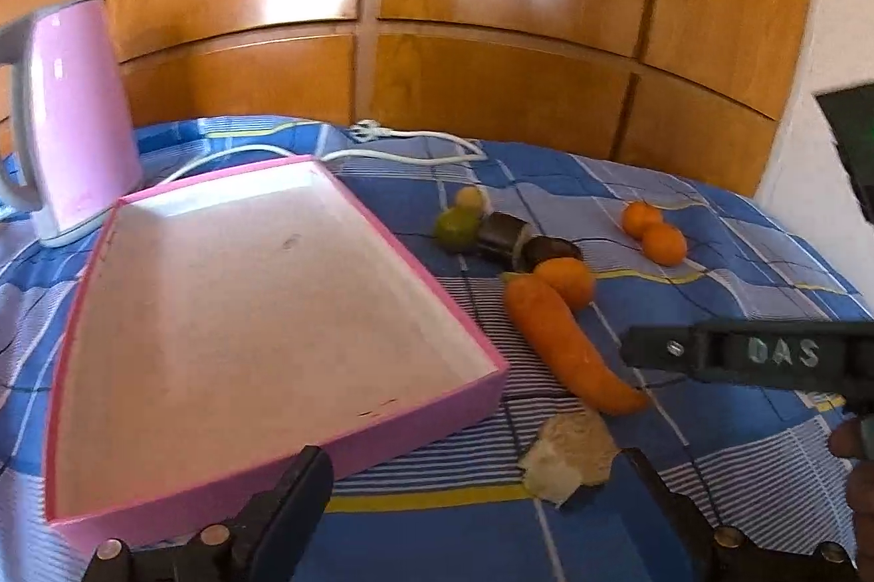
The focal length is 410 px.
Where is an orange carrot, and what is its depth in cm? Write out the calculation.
Position in the image: (538, 311)
Edges: (548, 367), (585, 335)
Size in pixels = √((585 − 548)² + (367 − 335)²) = 49 px
Actual size ≈ 2.4 cm
Depth = focal length × actual size ÷ size in pixels = 410 × 2.4 ÷ 49 = 20.1 cm
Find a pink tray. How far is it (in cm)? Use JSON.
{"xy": [246, 320], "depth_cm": 19.8}
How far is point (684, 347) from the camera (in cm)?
14.0
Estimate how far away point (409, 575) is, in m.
0.12
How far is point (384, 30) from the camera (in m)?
0.40
